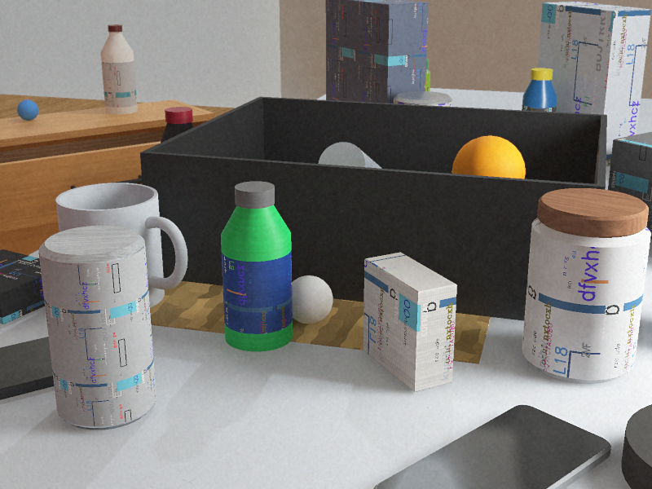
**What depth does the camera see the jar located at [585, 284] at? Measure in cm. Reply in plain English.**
Around 60.9cm.

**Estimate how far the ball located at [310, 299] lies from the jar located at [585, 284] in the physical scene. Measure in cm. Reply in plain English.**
Looks like 21.7cm.

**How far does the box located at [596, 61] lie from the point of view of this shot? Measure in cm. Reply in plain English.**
Its depth is about 120.0cm.

